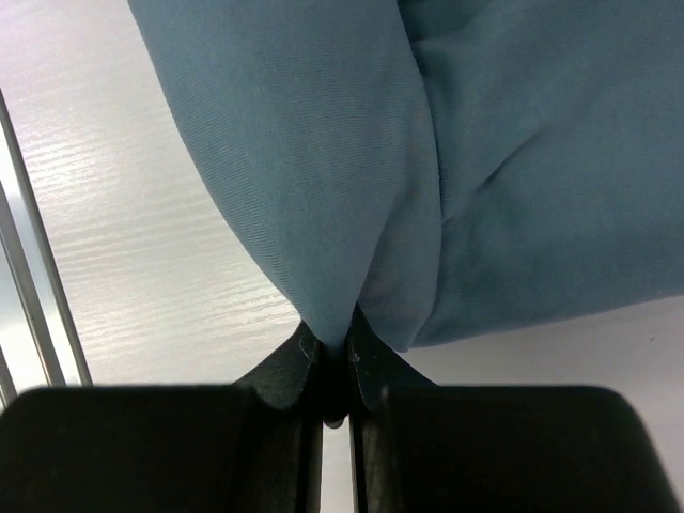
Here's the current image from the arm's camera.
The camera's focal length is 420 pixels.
The distance from the camera to the spot at pixel (487,363) is 16.8 centimeters.
Measured point to point, the spot at pixel (487,363) and the spot at pixel (152,356) are 14.8 centimeters apart.
Of the spot at pixel (152,356) and the spot at pixel (488,109), the shallower in depth is the spot at pixel (488,109).
The depth of the spot at pixel (451,285) is 16.0 centimeters.
The range from the camera to the spot at pixel (540,275) is 15.4 centimeters.
The camera sees the spot at pixel (155,134) at a depth of 17.5 centimeters.
